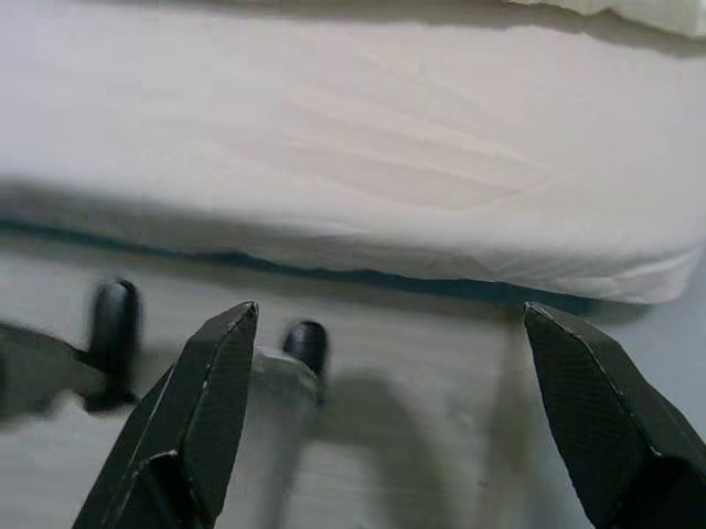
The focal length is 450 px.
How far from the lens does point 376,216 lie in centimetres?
31.9

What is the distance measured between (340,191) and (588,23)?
20.1 cm

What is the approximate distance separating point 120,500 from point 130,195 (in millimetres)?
299

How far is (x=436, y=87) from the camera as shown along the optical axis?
0.30m

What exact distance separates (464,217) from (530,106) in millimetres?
87

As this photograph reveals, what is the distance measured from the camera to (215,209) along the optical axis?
31.5cm

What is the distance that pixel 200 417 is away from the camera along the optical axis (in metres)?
0.07

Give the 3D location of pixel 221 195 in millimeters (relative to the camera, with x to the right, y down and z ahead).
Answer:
(-94, -46, 318)

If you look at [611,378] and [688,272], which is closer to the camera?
[611,378]

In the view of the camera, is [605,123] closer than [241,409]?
No

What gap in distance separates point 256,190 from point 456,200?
0.14m

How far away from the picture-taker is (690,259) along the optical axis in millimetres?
339

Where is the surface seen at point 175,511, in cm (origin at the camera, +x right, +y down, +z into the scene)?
(-2.8, 3.9, 6.9)

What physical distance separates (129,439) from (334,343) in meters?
0.59

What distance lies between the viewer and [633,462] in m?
0.07

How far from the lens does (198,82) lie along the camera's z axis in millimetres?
307

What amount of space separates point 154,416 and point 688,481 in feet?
0.26

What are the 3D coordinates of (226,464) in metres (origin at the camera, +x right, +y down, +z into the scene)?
(-0.023, 0.037, 0.081)

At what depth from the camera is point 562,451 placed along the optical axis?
0.09 metres

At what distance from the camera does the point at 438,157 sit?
30.8 cm
